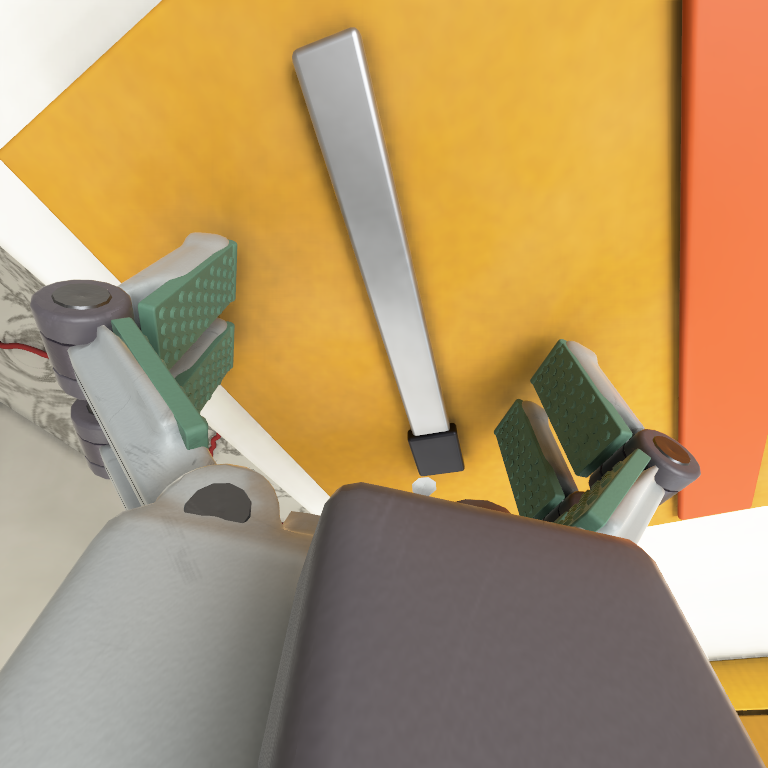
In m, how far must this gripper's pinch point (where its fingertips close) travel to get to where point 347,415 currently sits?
0.050

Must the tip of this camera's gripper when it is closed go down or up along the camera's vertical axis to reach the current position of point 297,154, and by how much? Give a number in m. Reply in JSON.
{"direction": "up", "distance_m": 0.056}

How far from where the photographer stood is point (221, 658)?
0.035 metres

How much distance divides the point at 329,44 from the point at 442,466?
0.529ft

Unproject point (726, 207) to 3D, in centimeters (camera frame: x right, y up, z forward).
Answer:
(10.1, 5.2, 10.6)

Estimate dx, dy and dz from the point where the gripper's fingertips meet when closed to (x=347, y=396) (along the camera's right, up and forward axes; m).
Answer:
(-0.018, -0.018, 0.030)

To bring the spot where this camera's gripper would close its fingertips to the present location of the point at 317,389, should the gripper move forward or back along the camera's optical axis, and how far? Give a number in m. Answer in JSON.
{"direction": "forward", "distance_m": 0.028}

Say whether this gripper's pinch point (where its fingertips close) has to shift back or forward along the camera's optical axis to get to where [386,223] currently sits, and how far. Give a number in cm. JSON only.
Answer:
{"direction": "back", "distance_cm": 2.4}

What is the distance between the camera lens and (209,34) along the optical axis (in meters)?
0.091

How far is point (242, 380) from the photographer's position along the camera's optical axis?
0.162m

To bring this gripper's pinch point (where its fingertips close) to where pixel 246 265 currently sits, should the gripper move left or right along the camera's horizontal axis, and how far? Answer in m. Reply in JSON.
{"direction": "left", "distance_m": 0.050}

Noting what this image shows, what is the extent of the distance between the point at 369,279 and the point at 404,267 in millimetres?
13

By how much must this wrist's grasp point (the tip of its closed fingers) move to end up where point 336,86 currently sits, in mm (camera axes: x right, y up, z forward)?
(-13, 64, -44)

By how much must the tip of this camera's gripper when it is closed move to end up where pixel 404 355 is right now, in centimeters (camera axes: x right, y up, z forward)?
(0.7, -0.1, 0.7)

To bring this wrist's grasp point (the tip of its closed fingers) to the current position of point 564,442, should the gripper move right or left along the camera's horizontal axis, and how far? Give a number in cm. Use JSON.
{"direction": "right", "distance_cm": 5.5}

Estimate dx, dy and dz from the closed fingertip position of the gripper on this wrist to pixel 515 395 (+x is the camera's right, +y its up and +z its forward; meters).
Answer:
(0.057, -0.017, 0.025)

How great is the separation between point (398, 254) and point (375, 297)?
0.056 feet

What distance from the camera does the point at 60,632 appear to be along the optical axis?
0.033m

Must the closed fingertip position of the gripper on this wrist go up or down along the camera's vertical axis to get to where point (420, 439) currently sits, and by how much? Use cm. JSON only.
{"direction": "down", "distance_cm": 3.8}

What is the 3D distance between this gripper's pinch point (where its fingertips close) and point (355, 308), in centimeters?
2.1
